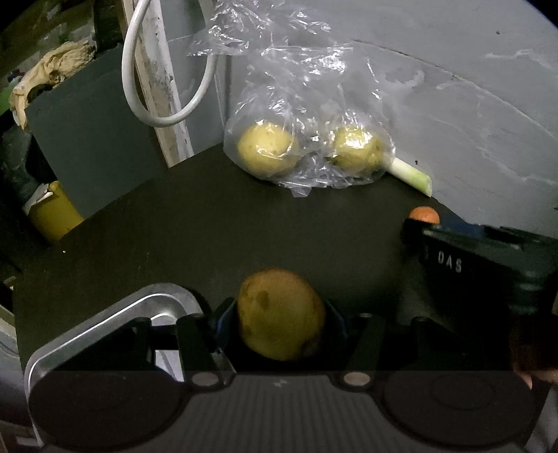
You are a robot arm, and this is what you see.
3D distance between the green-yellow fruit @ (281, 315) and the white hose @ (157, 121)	15.9 inches
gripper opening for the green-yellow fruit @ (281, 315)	1.9 inches
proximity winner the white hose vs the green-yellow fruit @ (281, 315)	the green-yellow fruit
